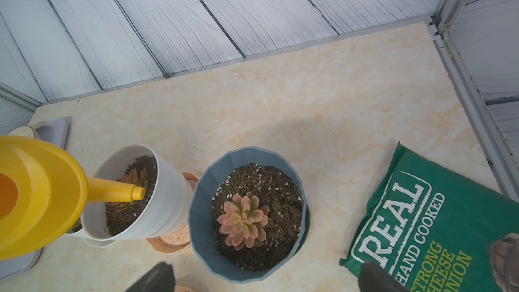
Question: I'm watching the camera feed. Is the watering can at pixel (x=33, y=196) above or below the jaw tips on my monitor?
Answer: Above

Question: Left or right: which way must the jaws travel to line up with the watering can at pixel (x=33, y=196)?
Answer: Left

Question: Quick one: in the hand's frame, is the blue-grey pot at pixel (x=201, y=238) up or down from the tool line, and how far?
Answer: Down by 9.9 cm

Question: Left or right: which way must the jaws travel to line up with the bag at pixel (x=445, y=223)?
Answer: Right

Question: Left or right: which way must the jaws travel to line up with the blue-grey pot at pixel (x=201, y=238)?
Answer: Left

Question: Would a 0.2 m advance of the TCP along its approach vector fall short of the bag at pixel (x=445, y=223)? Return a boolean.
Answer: False

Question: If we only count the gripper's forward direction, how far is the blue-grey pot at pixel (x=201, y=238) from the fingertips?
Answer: 10.1 cm

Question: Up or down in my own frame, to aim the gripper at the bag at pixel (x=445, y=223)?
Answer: Down

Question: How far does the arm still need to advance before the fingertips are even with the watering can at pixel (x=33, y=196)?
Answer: 6.4 cm

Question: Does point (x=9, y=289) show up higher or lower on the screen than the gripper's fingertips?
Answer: Lower

